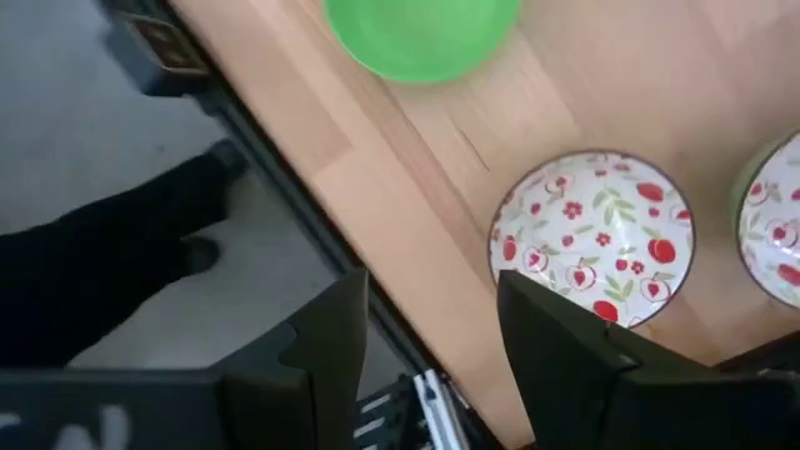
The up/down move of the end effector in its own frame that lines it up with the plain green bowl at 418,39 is 7.8 centimeters up.
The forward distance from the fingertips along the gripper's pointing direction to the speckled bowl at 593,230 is 15.1 centimeters.
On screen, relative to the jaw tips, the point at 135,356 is lower.
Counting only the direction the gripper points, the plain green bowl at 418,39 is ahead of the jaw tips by 20.4 centimeters.
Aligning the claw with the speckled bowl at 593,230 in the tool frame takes 11.6 centimeters right and 4.0 centimeters down.
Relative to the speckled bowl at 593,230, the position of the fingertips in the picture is lower.
